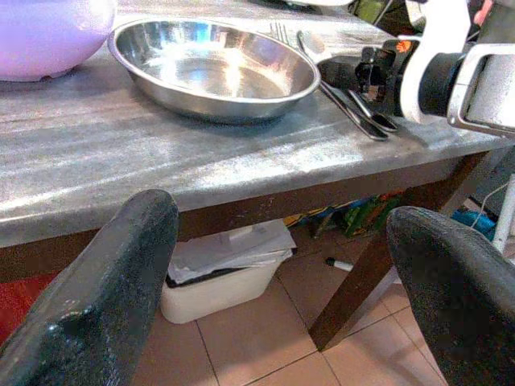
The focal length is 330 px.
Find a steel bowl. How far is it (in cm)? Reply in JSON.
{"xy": [208, 70], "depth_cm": 28.3}
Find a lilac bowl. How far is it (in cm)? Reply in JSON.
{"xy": [49, 36], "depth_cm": 18.8}
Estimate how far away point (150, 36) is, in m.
0.268
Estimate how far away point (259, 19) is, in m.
0.465
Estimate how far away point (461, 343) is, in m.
0.068
